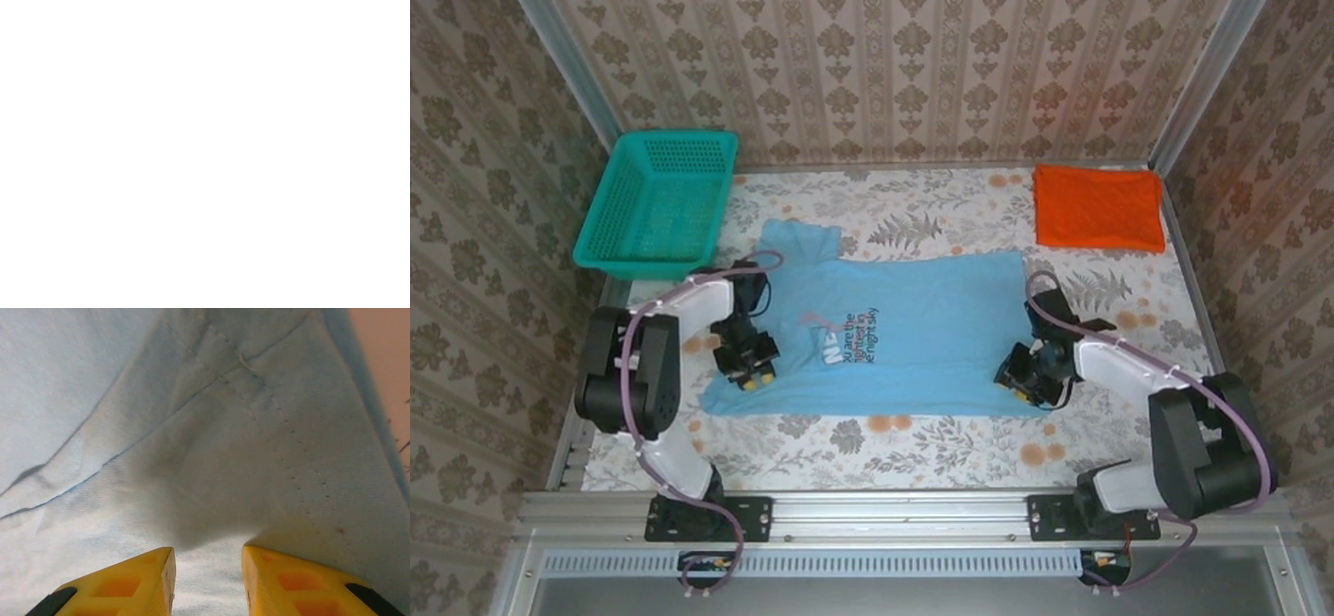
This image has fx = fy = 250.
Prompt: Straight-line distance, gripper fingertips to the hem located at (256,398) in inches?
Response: 2.4

